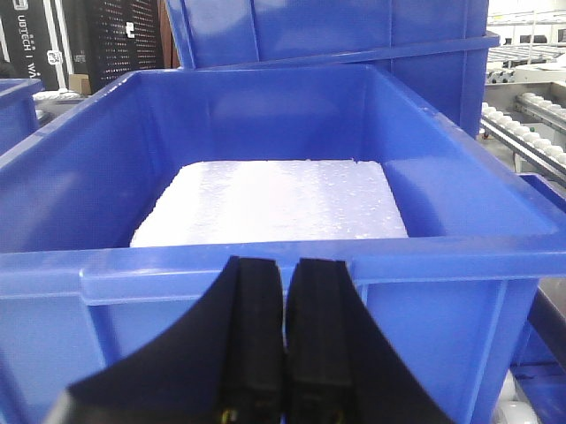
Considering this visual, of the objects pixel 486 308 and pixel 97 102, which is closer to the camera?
pixel 486 308

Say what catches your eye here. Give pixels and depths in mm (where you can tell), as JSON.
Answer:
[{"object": "big blue crate", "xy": [265, 255]}, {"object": "white foam block", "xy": [274, 202], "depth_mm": 442}]

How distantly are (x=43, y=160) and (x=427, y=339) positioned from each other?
0.302 metres

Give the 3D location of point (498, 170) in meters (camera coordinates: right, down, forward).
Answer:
(0.140, -0.014, 0.274)

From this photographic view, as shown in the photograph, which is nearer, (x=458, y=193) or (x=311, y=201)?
(x=458, y=193)

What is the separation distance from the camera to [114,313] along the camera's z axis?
0.217 metres

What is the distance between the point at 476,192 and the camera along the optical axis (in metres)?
0.284

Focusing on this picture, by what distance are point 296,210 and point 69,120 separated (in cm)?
22.6

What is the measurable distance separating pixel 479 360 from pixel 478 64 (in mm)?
505

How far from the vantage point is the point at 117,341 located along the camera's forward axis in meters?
0.228

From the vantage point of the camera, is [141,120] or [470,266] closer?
[470,266]

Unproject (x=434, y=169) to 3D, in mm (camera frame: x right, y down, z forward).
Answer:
(130, -19, 353)

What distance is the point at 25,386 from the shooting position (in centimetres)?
24.7

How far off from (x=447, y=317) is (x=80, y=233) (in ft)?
1.013

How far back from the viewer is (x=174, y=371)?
0.225 feet

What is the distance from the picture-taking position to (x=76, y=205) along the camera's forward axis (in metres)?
0.388

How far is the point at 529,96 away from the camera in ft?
4.112

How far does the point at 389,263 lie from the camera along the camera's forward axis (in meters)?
0.197
